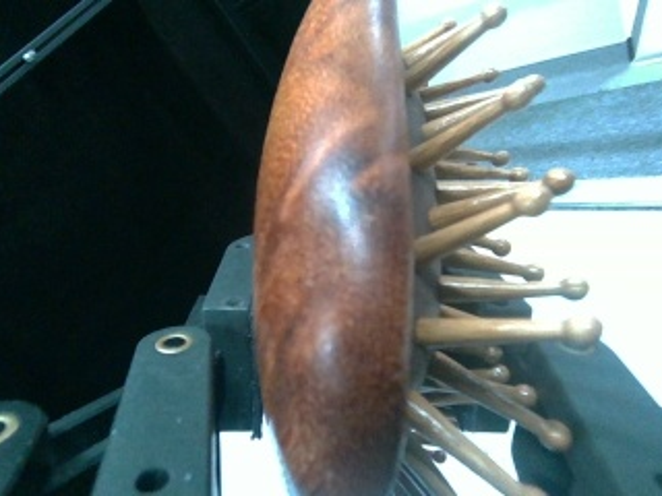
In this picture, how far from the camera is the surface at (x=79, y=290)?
109.2 cm
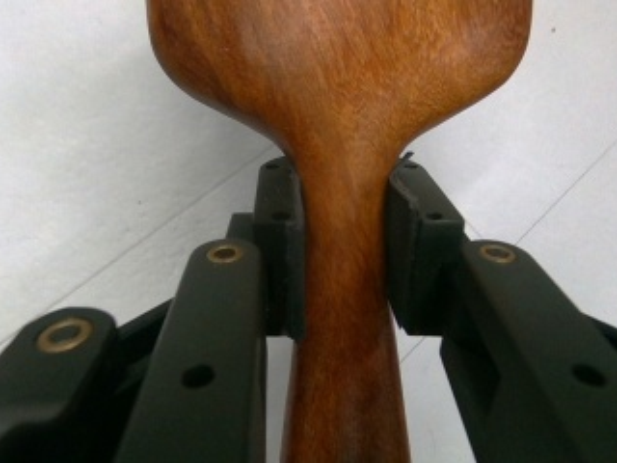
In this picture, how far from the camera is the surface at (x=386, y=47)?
8.6 cm
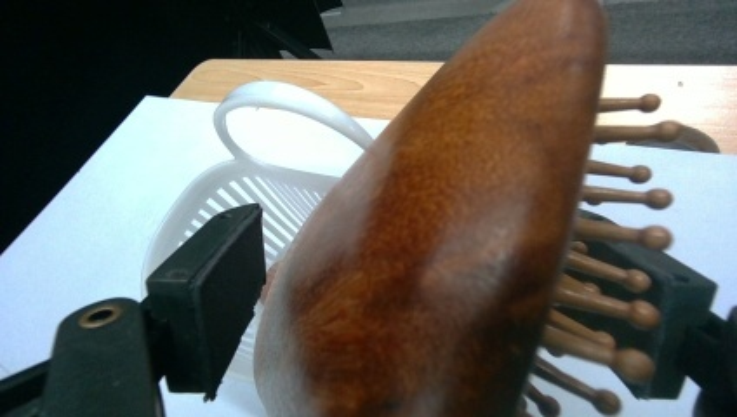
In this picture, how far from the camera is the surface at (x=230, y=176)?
20.6 cm
